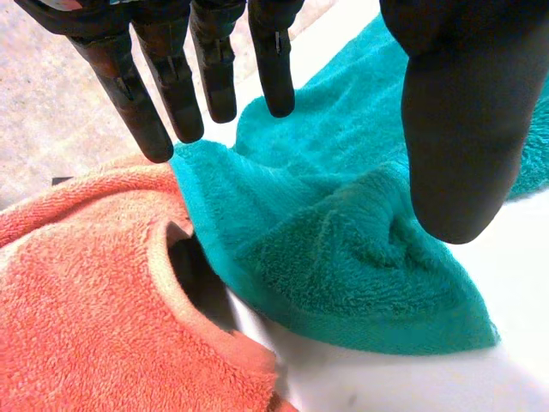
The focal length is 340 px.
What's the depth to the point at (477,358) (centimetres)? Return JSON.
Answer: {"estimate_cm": 12.7}
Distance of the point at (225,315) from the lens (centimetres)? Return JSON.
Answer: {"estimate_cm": 21.8}
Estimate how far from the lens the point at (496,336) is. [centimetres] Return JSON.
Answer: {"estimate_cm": 12.6}
